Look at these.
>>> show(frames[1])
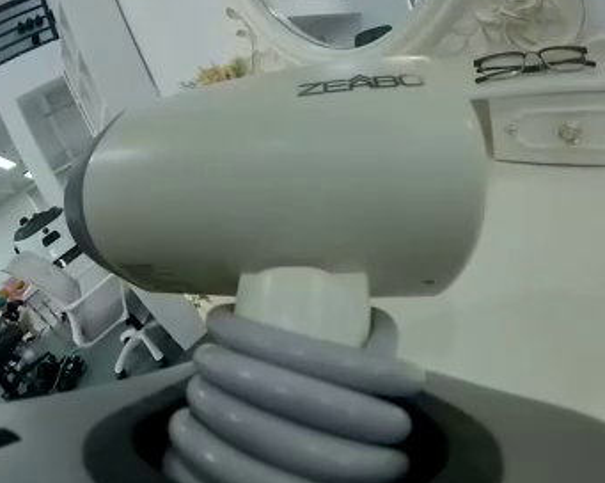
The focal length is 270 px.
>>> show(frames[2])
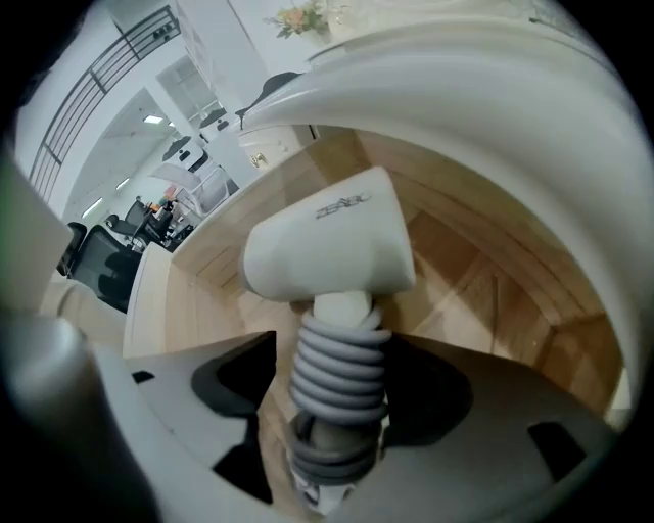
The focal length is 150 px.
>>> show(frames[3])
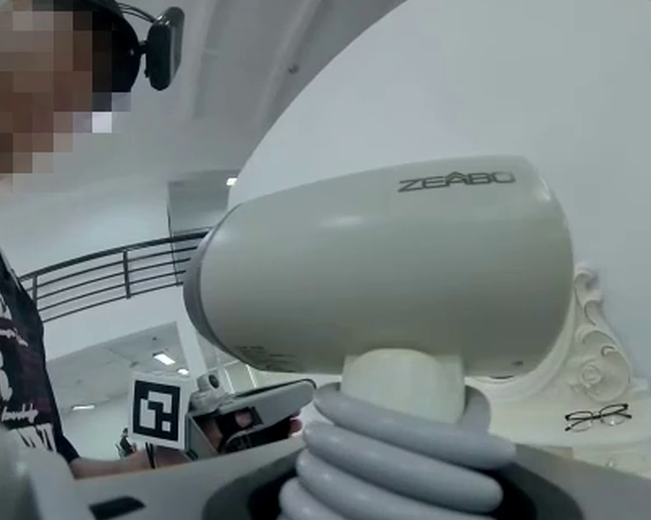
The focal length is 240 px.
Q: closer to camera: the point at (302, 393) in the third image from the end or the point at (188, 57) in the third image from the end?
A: The point at (302, 393) in the third image from the end.
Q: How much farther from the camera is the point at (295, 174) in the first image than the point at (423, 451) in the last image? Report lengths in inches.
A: 1 inch.
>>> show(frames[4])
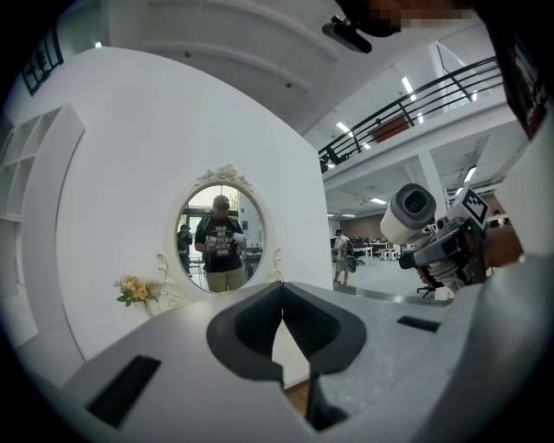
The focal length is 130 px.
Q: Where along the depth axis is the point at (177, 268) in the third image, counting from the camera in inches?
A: 146 inches.
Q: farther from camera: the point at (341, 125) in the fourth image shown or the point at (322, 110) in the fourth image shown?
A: The point at (341, 125) in the fourth image shown.
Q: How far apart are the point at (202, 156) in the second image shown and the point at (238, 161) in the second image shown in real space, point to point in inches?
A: 58 inches.
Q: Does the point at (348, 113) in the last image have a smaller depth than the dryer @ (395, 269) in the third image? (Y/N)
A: N.
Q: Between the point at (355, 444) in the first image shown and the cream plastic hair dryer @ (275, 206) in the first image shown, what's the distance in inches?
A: 3 inches.
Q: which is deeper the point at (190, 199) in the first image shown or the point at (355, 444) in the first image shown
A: The point at (190, 199) in the first image shown.
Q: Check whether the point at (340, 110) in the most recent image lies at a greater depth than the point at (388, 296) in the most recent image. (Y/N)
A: Y.
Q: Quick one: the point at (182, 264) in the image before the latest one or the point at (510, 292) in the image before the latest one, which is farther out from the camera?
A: The point at (182, 264) in the image before the latest one.
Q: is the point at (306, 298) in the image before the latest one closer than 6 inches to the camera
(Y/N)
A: Y.
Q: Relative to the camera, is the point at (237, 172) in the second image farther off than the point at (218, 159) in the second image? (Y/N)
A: Y.
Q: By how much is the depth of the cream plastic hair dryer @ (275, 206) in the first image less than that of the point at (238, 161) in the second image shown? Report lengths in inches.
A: 32 inches.
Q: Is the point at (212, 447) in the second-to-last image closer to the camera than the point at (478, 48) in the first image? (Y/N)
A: Y.
